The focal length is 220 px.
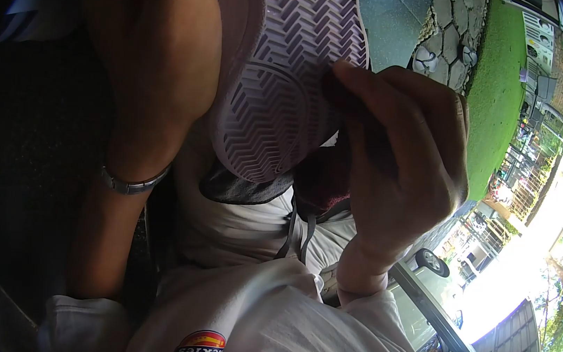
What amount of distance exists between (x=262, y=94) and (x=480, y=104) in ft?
5.799

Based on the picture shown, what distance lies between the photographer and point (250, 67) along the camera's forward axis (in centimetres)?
8.7

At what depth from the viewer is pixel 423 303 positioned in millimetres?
956

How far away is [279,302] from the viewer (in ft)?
0.805

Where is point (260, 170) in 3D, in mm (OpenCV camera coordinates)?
(-16, -4, 158)

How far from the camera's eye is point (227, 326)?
0.521 ft

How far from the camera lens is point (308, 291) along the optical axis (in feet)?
1.042

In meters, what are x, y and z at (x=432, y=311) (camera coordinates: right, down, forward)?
(0.954, 0.844, 0.906)

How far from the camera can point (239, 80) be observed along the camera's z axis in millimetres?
90

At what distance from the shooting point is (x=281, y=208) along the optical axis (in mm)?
329

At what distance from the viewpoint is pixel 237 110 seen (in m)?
0.103

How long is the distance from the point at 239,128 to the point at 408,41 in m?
0.552

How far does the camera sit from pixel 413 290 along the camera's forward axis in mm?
999

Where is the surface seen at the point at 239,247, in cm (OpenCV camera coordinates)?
(-6.7, 11.2, 32.3)
